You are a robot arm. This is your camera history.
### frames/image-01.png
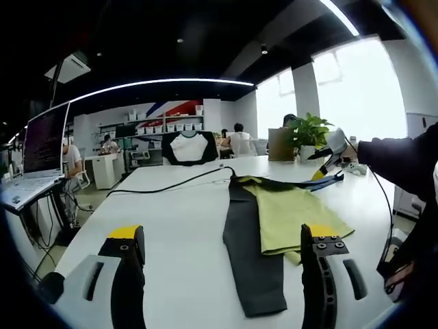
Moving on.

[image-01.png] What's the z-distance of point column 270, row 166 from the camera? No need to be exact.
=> Approximately 88 centimetres.
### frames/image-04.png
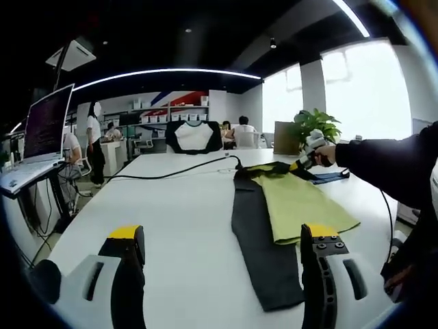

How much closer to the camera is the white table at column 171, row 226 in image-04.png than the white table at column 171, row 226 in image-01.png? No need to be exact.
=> 5 centimetres.
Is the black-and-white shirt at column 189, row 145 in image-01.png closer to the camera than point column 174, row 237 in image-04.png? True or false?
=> False.
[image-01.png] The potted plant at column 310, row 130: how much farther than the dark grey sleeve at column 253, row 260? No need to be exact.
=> Approximately 66 centimetres.
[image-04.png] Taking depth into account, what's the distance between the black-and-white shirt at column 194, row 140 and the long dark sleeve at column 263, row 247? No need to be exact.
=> Approximately 107 centimetres.
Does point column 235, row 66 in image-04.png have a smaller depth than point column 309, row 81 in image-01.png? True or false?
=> False.
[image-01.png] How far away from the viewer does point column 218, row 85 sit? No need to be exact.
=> Approximately 446 centimetres.
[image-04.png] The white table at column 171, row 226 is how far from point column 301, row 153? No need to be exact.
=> Approximately 110 centimetres.
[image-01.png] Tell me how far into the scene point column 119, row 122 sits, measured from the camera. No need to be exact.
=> Approximately 416 centimetres.
